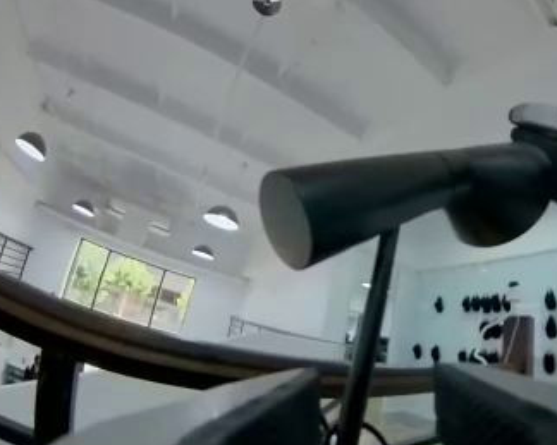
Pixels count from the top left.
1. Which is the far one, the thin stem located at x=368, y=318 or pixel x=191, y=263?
pixel x=191, y=263
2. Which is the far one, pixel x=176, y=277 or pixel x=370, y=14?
pixel x=176, y=277
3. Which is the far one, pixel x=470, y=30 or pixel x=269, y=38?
pixel x=269, y=38
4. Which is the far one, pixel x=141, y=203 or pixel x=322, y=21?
pixel x=141, y=203
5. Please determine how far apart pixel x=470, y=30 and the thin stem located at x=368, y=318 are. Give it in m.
3.02 m
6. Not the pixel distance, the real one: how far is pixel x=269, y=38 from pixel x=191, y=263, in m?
6.03 m
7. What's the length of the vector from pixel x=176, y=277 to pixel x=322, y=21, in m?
6.98 m
